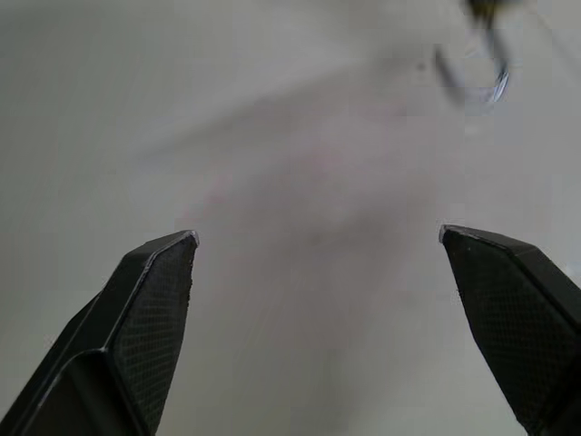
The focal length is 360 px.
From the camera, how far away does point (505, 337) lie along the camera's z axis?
74 mm

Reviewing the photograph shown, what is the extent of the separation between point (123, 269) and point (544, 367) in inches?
3.17

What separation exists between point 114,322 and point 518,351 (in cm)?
7.6

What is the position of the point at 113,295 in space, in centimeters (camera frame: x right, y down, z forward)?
(-3.1, 1.4, 6.5)

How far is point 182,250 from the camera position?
0.09m

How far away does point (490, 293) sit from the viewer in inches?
3.09

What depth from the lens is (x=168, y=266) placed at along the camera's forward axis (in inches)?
3.09

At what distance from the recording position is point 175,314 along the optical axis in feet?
0.27

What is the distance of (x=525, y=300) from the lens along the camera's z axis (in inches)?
2.66

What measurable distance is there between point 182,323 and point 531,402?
75 millimetres

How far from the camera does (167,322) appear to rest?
76 millimetres

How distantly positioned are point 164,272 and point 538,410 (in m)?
0.08

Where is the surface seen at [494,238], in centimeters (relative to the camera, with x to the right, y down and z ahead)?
(4.8, 0.5, 8.2)

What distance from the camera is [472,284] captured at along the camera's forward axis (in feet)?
0.28

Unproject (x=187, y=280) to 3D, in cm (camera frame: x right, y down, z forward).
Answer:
(-2.5, 1.6, 9.3)

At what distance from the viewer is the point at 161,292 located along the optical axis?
0.07 meters
